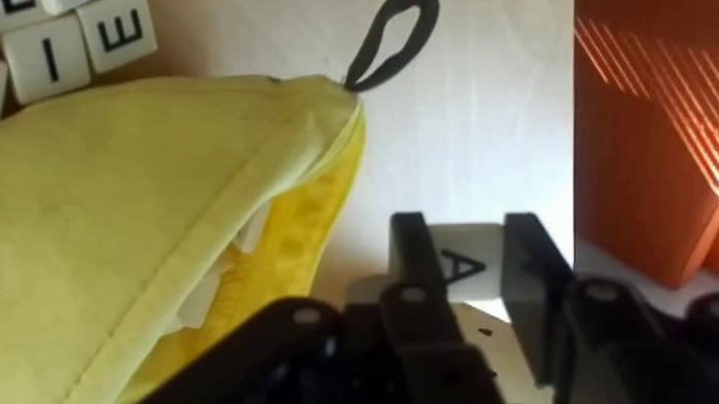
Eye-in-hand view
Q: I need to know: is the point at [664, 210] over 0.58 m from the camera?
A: Yes
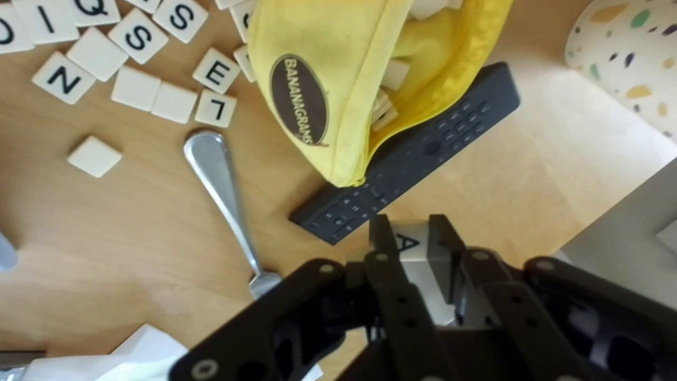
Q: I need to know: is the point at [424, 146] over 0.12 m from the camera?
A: Yes
